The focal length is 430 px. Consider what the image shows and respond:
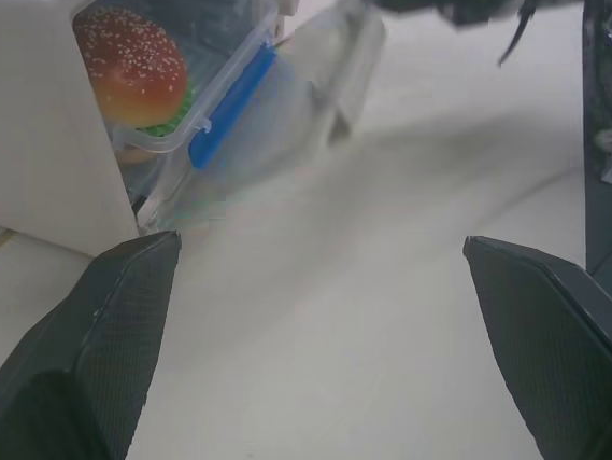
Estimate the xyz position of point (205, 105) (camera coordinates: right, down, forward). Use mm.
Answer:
(-65, -81, 272)

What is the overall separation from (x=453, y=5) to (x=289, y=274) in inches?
8.19

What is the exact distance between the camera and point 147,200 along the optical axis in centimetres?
26.3

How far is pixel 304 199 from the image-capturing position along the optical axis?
315mm

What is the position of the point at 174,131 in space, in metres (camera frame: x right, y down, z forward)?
(-0.076, -0.057, 0.243)

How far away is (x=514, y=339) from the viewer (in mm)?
81

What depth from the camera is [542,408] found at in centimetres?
7.3

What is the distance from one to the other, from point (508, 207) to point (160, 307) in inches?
11.72

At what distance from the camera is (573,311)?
6.6cm

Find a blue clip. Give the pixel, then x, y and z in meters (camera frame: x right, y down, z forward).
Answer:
[232, 106], at (-0.052, -0.089, 0.300)

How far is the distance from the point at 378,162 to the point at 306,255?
0.354ft

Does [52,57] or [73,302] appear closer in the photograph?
[73,302]

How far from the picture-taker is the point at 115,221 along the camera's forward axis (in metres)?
0.23

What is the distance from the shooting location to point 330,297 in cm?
26.8

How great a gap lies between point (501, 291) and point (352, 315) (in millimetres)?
180

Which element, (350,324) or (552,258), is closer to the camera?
(552,258)

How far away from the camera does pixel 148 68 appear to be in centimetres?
22.5

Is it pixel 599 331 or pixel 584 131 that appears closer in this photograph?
pixel 599 331
